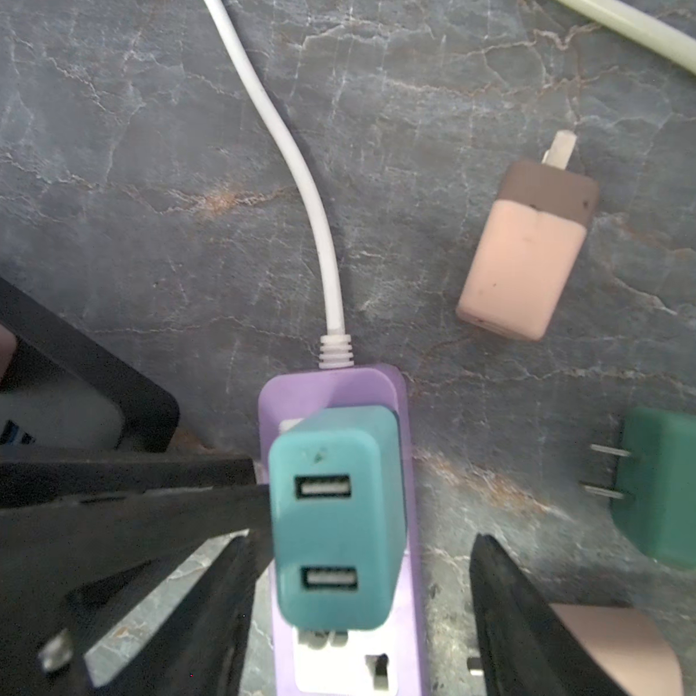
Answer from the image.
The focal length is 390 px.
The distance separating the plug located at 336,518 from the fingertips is 2 cm.
